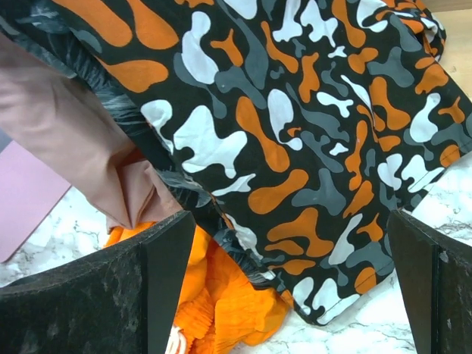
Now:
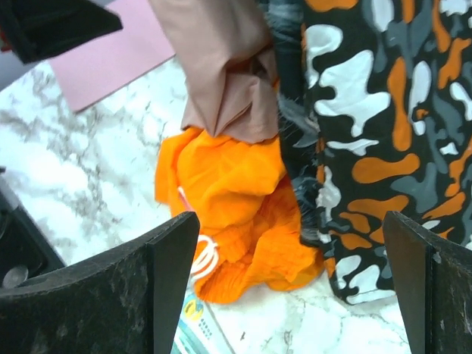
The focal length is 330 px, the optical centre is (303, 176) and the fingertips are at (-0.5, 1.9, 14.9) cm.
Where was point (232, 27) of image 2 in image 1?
[101, 128]
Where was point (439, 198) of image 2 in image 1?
[346, 195]
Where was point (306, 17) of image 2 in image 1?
[134, 101]
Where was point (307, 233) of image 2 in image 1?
[254, 277]
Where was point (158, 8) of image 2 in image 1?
[21, 139]
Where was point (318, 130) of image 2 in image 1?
[199, 185]
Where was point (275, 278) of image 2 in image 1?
[246, 333]
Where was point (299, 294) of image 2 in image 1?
[278, 338]
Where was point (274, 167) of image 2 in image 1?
[196, 231]
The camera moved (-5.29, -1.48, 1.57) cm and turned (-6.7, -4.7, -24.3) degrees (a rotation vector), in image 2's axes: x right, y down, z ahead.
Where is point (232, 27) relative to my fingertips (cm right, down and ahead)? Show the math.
In image 1: (101, 128)
Lens distortion: small
Without the rotation = (101, 128) rotated by (6.7, 4.7, 24.3) degrees = (174, 18)
Disparity in x = 174 - 232 = -58 px
Pixels from centre = 174 - 303 = -129 px
Depth = (focal length * move right - pixels from centre * move ahead) / disparity = (330 * (-5.29) - (-129) * 1.57) / (-58) = (-1745.7 - (-202.53)) / (-58) = -1543.17 / (-58) = 26.6 cm
Right of the camera = (x - centre x) * depth / focal length = (232 - 303) * 26.6 / 330 = -5.7 cm
Down from the camera = (y - centre y) * depth / focal length = (27 - 176) * 26.6 / 330 = -12.0 cm
Offset = (right, down, depth) - fingertips = (-5.7, -12.0, 26.6) - (-0.5, 1.9, 14.9) = (-5.2, -13.9, 11.7) cm
Would the fingertips close on that exact spot? no
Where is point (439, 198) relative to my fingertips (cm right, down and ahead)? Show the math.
In image 1: (346, 195)
Lens distortion: small
Without the rotation = (346, 195) rotated by (6.7, 4.7, 24.3) degrees = (369, 179)
Disparity in x = 369 - 439 = -70 px
Pixels from centre = 369 - 303 = 66 px
Depth = (focal length * move right - pixels from centre * move ahead) / disparity = (330 * (-5.29) - 66 * 1.57) / (-70) = (-1745.7 - 103.62) / (-70) = -1849.32 / (-70) = 26.4 cm
Right of the camera = (x - centre x) * depth / focal length = (439 - 303) * 26.4 / 330 = 10.9 cm
Down from the camera = (y - centre y) * depth / focal length = (198 - 176) * 26.4 / 330 = 1.8 cm
Offset = (right, down, depth) - fingertips = (10.9, 1.8, 26.4) - (-0.5, 1.9, 14.9) = (11.4, -0.1, 11.5) cm
Would the fingertips close on that exact spot? no
